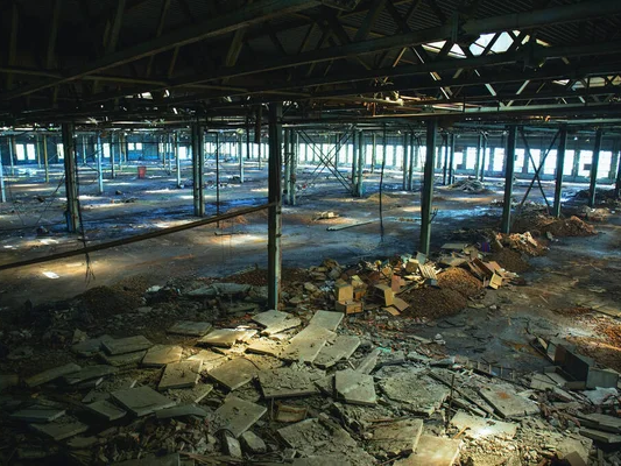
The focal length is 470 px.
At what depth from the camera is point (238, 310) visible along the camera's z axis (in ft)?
35.1

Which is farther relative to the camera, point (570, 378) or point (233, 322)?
point (233, 322)

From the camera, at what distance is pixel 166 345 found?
28.7ft

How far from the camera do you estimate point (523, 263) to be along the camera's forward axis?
15.2 meters

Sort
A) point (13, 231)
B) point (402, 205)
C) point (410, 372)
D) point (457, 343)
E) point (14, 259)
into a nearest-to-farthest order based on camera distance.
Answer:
point (410, 372) → point (457, 343) → point (14, 259) → point (13, 231) → point (402, 205)

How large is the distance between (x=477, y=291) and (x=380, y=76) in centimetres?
794

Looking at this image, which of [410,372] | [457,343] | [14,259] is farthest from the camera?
[14,259]

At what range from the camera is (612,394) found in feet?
24.5

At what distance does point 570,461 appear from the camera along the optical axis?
221 inches

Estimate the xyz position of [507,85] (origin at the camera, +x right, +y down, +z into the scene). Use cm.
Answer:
(443, -332, 1064)

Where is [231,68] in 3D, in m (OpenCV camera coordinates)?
(-1.08, -2.24, 6.28)

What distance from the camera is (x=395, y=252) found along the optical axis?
56.4 feet

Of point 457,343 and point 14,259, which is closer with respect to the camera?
point 457,343

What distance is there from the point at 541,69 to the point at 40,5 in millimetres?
6618

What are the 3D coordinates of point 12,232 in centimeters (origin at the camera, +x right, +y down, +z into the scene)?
(-1297, -2, 1983)

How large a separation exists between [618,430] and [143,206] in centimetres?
2506

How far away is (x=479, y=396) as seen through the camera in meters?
7.28

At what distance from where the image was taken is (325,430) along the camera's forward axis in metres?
6.33

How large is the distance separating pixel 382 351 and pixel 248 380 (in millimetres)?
2699

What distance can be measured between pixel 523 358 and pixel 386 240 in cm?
1040

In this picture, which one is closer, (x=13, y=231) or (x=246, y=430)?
(x=246, y=430)

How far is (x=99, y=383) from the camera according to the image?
7.18 meters

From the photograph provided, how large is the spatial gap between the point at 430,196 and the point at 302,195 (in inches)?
717
